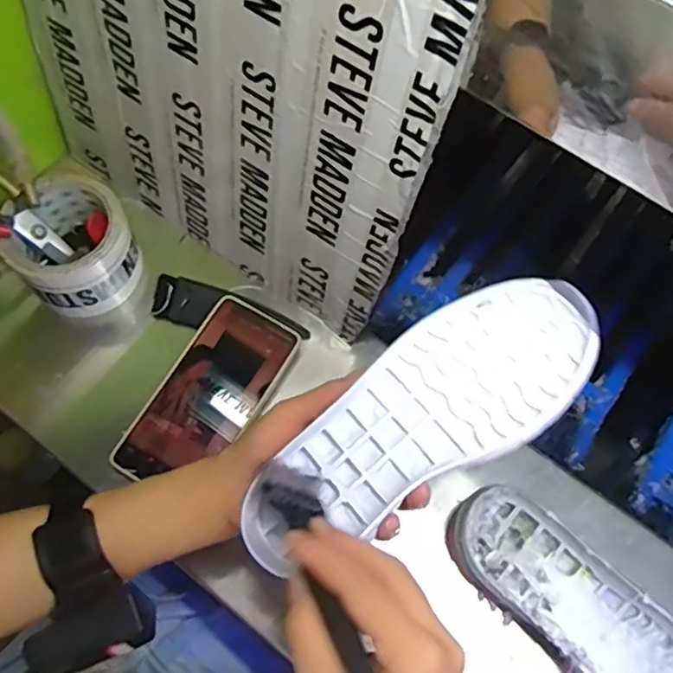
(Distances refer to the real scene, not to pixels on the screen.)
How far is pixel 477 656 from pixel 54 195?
0.491 metres

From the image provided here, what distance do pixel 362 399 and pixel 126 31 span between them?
0.297 meters

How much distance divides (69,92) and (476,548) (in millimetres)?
489

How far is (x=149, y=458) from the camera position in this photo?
0.481 m

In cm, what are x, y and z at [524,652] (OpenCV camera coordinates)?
(13.7, 23.0, 44.9)

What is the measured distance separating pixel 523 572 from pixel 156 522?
26.6 cm

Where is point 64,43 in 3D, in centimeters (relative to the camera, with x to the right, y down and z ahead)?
(-20.8, -22.4, 47.2)

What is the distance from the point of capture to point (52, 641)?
1.201ft

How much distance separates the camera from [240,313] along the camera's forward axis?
0.525 m

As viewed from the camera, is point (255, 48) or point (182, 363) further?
point (182, 363)

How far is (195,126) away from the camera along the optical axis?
44.9cm

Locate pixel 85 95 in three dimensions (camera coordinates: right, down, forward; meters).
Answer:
(-0.206, -0.198, 0.507)

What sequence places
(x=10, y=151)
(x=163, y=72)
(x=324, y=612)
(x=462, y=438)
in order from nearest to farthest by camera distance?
(x=324, y=612), (x=462, y=438), (x=163, y=72), (x=10, y=151)

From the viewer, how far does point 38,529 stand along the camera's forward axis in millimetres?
376

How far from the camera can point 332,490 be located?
368mm

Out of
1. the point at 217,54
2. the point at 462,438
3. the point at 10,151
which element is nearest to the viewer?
the point at 462,438

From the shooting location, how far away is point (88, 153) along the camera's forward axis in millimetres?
578

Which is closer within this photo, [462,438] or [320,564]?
[320,564]

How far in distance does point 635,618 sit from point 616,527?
2.67 inches

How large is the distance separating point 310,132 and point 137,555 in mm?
283

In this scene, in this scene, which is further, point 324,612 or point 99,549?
point 99,549

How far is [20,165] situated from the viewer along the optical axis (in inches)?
19.34

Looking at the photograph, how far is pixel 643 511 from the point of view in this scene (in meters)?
0.533
